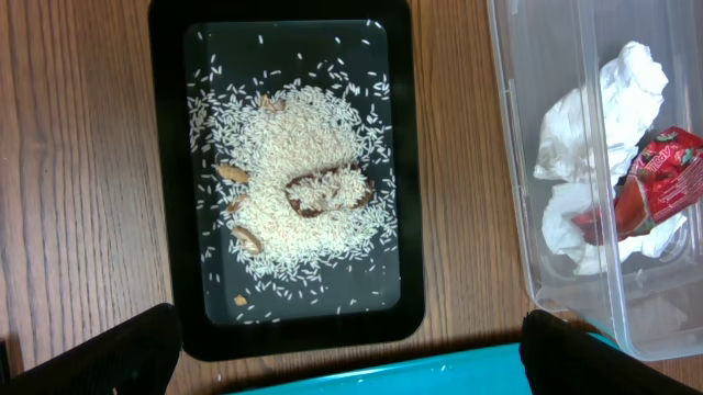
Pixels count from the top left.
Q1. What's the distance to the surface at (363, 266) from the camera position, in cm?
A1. About 30.9 centimeters from the camera.

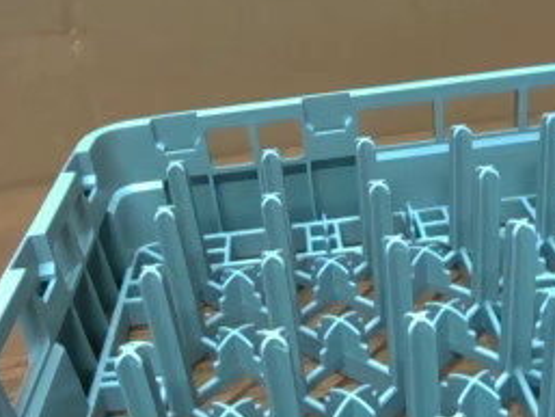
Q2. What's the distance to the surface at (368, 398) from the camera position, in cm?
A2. About 33.1 centimeters from the camera.

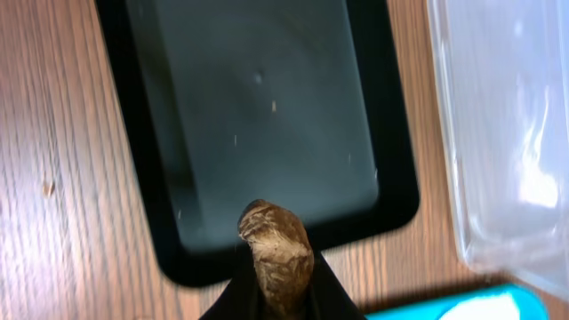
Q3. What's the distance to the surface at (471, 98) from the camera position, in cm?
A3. About 25.9 centimeters from the camera.

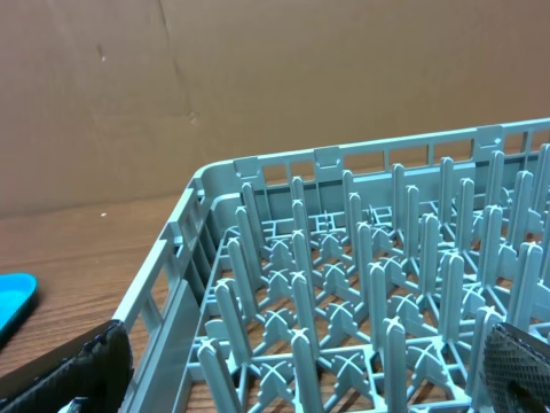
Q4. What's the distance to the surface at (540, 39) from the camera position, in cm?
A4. About 50.2 centimeters from the camera.

